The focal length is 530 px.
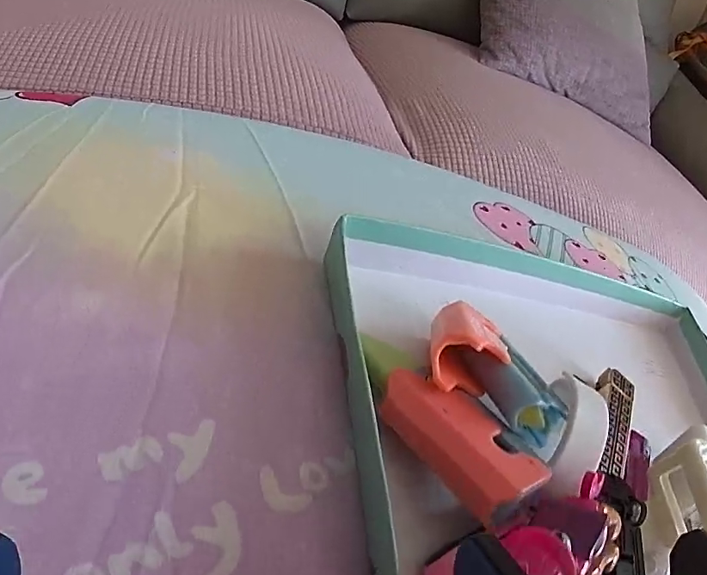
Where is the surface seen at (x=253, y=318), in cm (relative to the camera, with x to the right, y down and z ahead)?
(-4.3, 1.3, 22.5)

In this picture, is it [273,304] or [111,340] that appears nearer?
[111,340]

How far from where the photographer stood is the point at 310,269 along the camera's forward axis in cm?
25.9

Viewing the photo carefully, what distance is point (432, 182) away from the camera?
38.0cm

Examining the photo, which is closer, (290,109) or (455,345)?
(455,345)

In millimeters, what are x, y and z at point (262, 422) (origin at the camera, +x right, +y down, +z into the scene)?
(-34, 50, 192)

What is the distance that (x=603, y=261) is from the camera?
1.317 feet

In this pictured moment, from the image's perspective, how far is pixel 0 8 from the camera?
416 mm

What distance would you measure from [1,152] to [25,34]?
235 mm

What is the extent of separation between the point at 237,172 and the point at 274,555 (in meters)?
0.21

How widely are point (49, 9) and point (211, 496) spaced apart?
526 millimetres

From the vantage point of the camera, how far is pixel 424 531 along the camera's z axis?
0.18 metres

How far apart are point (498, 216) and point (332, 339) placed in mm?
200

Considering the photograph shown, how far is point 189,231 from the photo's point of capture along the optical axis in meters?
0.25

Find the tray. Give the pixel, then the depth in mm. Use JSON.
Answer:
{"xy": [352, 355], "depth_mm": 205}

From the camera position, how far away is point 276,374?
8.23 inches

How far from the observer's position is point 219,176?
28.8 cm

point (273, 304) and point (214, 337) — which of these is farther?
point (273, 304)
